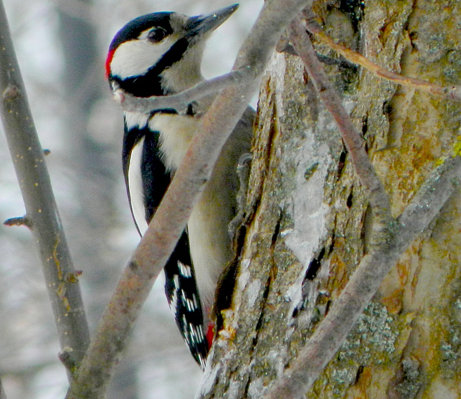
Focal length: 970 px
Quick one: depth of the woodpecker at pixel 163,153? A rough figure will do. 15 inches
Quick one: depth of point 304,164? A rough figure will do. 13 inches
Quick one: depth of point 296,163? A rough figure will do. 13 inches
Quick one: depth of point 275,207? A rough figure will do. 13 inches
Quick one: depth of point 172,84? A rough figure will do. 16 inches
